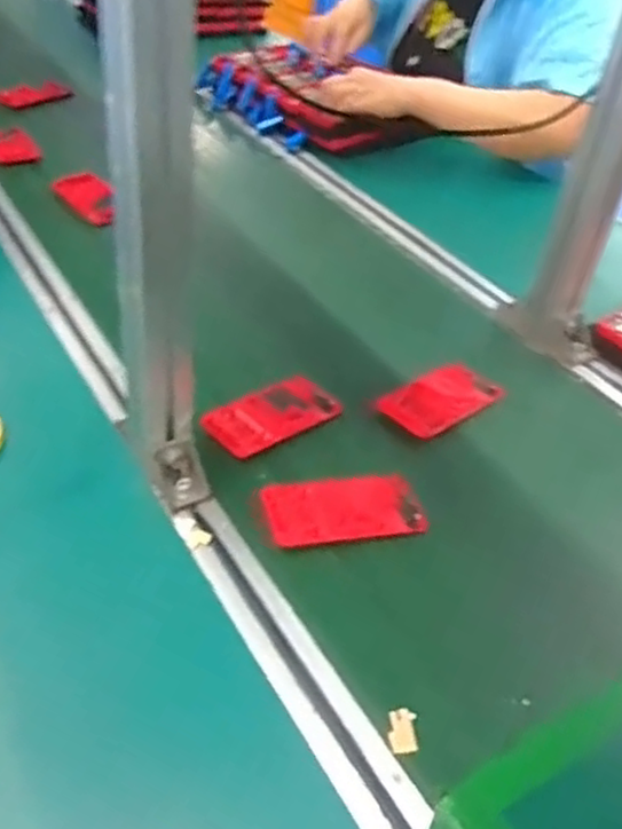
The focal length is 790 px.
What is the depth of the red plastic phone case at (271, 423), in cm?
69.8
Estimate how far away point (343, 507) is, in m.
0.615
